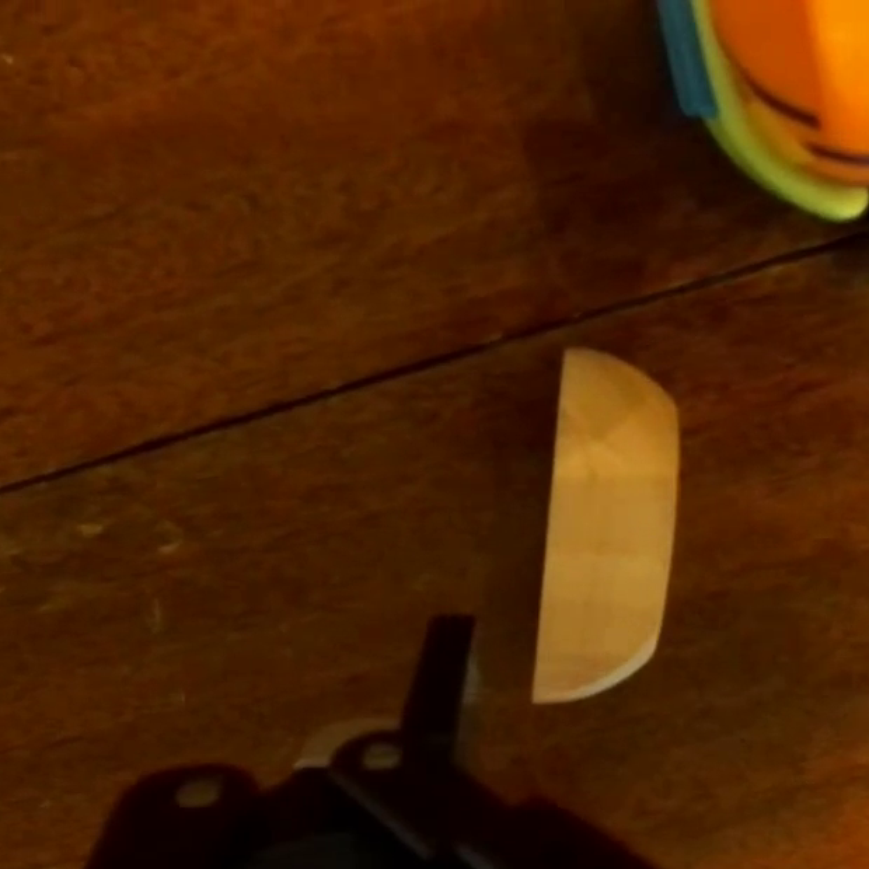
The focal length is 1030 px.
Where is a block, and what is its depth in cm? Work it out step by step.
Location: (607, 533)
Opposite edges: (596, 694), (626, 362)
Size in the image = √((626 − 596)² + (694 − 362)²) = 333 px
True size ≈ 6.3 cm
Distance = focal length × true size ÷ size in the image = 1030 × 6.3 ÷ 333 = 19.5 cm
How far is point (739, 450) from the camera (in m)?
0.205
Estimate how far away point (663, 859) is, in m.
0.245
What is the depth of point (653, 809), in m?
0.239
